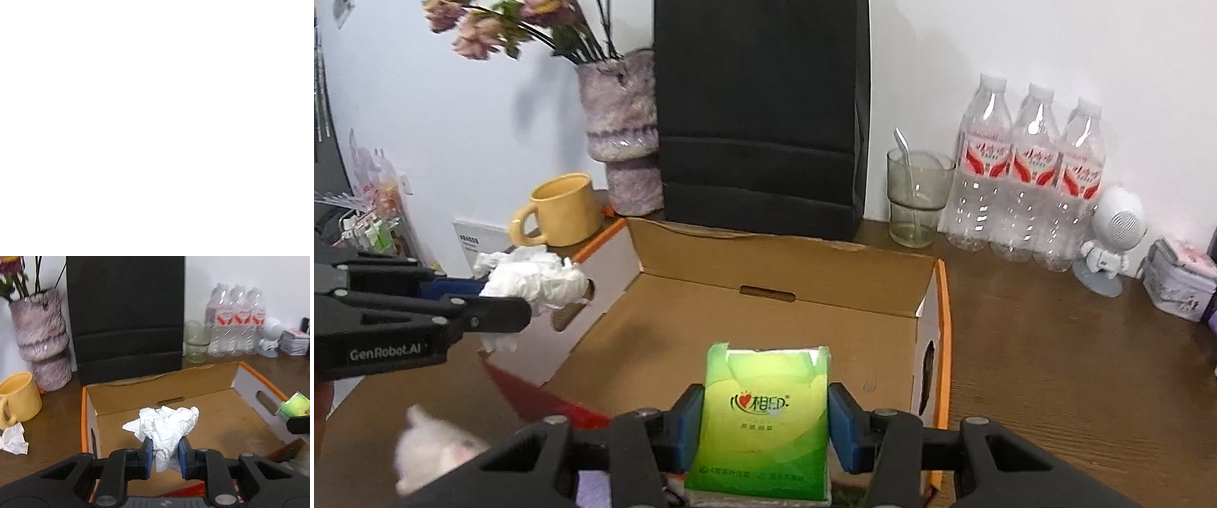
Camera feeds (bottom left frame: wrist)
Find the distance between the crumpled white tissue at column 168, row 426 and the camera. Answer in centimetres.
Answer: approx. 14.2 centimetres
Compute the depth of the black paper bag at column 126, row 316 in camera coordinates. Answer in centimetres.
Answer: approx. 42.9 centimetres
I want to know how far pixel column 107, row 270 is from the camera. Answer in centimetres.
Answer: approx. 37.2 centimetres
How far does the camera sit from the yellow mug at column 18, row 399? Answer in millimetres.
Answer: approx. 355 millimetres
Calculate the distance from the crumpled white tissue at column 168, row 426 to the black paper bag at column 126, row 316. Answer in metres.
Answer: approx. 0.343 metres
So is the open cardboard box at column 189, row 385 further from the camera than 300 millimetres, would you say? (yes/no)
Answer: yes
